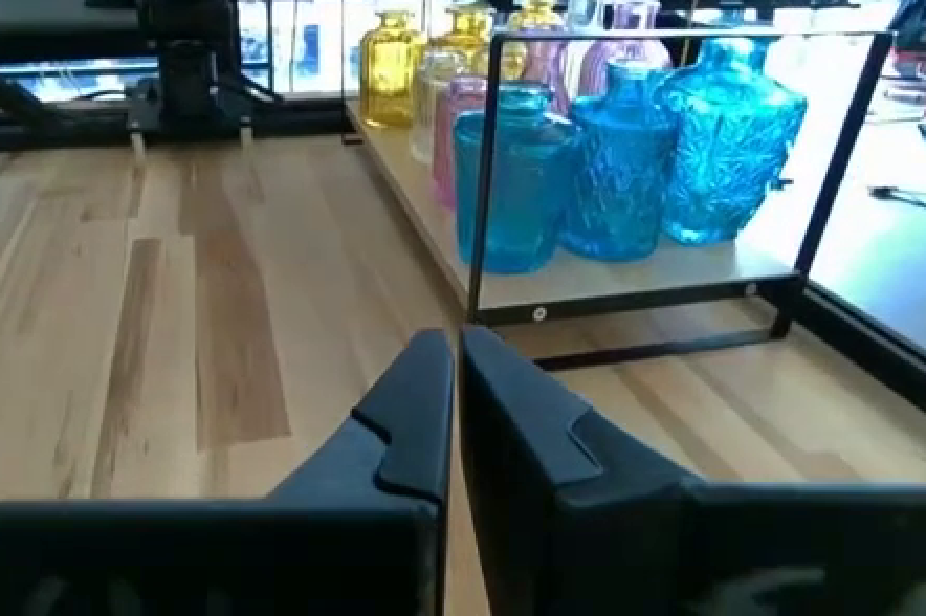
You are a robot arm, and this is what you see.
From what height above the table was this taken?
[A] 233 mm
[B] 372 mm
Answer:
A
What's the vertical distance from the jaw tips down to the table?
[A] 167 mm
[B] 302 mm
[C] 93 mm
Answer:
A
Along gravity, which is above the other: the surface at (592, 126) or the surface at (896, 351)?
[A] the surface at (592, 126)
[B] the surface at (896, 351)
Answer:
A
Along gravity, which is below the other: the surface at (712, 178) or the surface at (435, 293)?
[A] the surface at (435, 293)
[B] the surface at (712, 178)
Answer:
A
